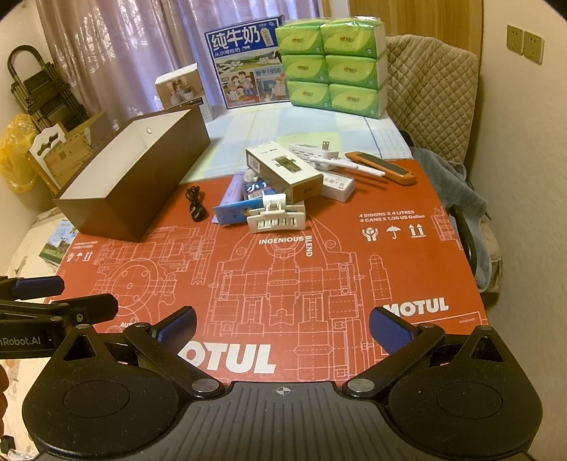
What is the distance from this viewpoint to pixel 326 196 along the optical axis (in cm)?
43.7

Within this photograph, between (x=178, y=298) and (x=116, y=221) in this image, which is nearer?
(x=178, y=298)

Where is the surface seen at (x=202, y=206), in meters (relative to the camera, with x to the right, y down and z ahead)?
(-0.147, -0.069, 0.458)

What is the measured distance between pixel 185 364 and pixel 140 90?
6.627ft

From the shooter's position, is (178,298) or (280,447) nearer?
(280,447)

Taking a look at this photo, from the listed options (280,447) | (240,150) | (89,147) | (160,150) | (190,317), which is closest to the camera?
(280,447)

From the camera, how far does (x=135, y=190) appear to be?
424mm

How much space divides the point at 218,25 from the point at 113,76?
831mm

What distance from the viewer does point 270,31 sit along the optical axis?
1.803 ft

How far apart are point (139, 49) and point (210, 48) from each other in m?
1.167

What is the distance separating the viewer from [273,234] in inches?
16.06

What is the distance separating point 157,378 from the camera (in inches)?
2.16

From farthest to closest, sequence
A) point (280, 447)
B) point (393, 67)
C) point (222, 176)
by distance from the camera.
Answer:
point (393, 67) → point (222, 176) → point (280, 447)

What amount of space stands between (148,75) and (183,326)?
75.93 inches

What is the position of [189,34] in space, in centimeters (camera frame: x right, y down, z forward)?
(-57.2, -126.7, 113.8)

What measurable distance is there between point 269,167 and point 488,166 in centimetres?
87.7

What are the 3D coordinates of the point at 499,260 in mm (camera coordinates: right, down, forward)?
(698, 48, 649)

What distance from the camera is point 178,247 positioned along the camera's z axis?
42.4 centimetres

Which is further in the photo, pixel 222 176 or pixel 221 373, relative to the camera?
pixel 222 176

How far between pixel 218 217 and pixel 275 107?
0.479 metres

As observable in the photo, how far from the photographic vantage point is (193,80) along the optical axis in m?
0.617

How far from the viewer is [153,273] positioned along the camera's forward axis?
1.301 ft

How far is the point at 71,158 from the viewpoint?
102.3cm
